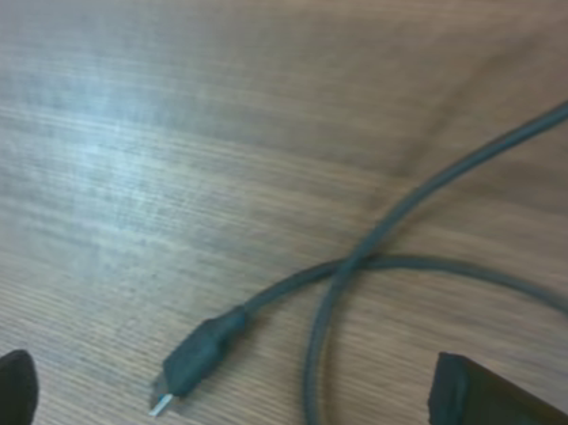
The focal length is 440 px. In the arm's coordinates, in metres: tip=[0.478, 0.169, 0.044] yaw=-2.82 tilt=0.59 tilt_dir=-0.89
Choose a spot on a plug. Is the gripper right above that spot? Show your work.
Plug: pixel (197, 356)
Going straight down, the gripper lands at: (277, 336)
Gap right in the image ≈ -0.028 m
Gap up in the image ≈ -0.008 m
Image right, in the arm's axes = (cos(yaw), sin(yaw)) = (cos(-2.82), sin(-2.82)) = (-0.949, -0.316)
Image up, in the arm's axes = (-sin(yaw), cos(yaw)) = (0.316, -0.949)
Move = gap right × image right + gap up × image up = -0.028 × (-0.949, -0.316) + (-0.008) × (0.316, -0.949) = (0.024, 0.016) m
Goal = tip + move = (0.478, 0.169) + (0.024, 0.016) = (0.502, 0.185) m
Length of the move = √(0.024² + 0.016²) = 0.029 m
Lined up (within 0.02 m)? 0.029 ≥ 0.02, so no
